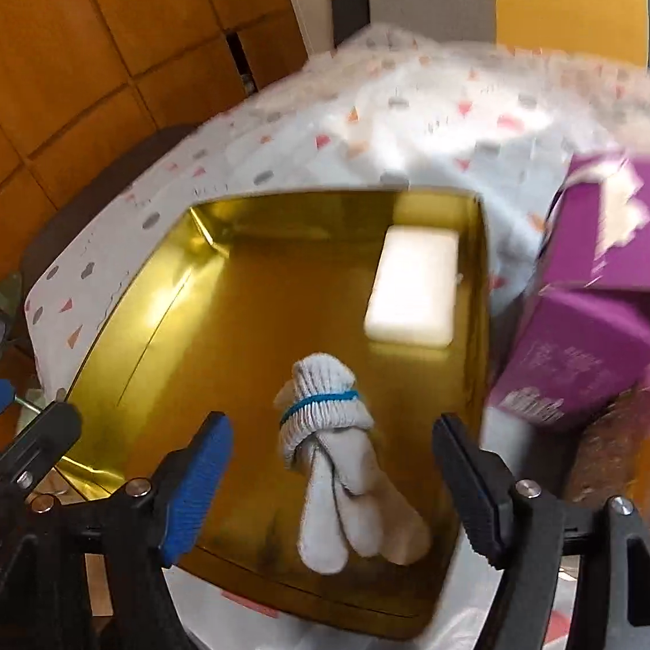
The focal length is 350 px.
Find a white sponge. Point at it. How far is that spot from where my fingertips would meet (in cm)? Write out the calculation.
Where the fingertips would meet: pixel (334, 417), depth ≈ 12.9 cm
White sponge: pixel (413, 287), depth ≈ 23.6 cm
Ahead = object depth - fingertip depth = 23.6 - 12.9 = 10.7 cm
Right of the fingertips ≈ 5.5 cm
Down from the fingertips ≈ -5.9 cm
Distance = sqrt(ahead^2 + right^2 + down^2) = sqrt(10.7^2 + 5.5^2 + (-5.9)^2) = 13.4 cm
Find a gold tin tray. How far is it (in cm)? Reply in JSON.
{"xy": [236, 333], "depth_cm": 28.1}
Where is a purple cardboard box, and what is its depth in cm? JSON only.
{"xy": [593, 316], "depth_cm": 10.0}
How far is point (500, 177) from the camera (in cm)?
32.0
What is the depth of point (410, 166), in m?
0.345
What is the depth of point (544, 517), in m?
0.058
